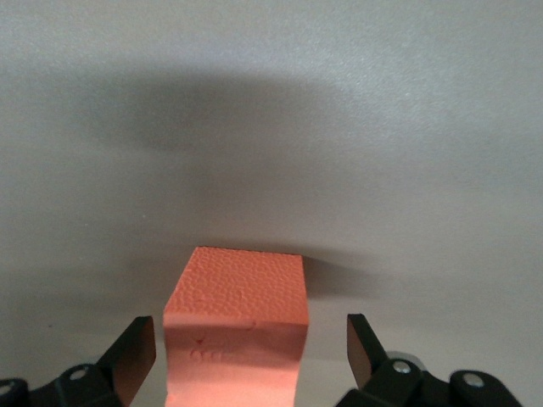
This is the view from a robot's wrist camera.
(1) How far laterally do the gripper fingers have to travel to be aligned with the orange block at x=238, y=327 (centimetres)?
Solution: Left by 0.3 cm.
